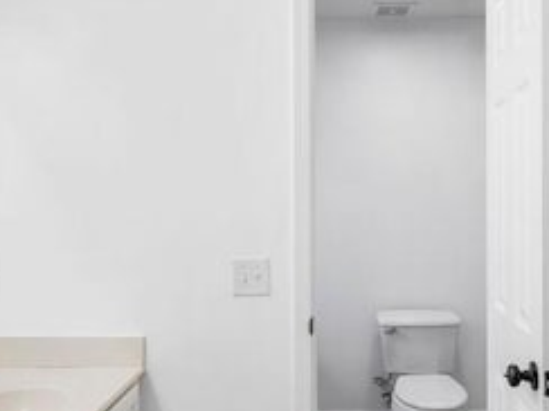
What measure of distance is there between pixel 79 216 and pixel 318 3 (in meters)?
1.95

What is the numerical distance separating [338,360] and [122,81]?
2200mm

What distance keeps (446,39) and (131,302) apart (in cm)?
252

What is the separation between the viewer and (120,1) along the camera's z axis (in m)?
2.02

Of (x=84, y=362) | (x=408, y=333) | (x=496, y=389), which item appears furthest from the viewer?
(x=408, y=333)

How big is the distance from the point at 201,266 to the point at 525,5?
4.04 feet

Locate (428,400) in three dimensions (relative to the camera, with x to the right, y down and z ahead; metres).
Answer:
(0.70, 0.89, 2.54)

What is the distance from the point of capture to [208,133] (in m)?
1.98

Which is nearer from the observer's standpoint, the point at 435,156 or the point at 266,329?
the point at 266,329

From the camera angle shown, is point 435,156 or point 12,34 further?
point 435,156

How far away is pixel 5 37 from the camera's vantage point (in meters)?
2.05

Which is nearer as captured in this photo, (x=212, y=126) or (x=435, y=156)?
(x=212, y=126)

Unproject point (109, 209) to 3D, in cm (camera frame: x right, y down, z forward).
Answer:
(-54, 2, 200)

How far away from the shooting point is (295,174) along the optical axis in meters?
1.92

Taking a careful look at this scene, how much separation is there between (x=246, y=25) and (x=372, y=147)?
1.72m

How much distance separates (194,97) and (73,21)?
47 centimetres

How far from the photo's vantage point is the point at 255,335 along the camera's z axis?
1932 mm

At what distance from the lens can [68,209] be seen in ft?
6.61

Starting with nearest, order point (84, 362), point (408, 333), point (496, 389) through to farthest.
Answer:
point (496, 389)
point (84, 362)
point (408, 333)

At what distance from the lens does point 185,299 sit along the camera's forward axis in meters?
1.96

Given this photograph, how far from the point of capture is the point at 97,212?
6.58 ft

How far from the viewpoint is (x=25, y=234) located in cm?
203

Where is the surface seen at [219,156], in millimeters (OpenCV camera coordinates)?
(-172, -158, 1969)
